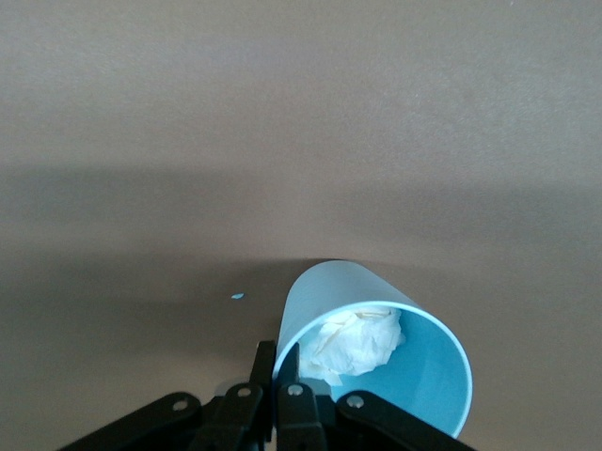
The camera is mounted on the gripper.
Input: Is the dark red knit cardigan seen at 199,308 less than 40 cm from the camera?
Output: dark red knit cardigan not visible
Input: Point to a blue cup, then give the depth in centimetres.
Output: 419,367, 16.5 cm
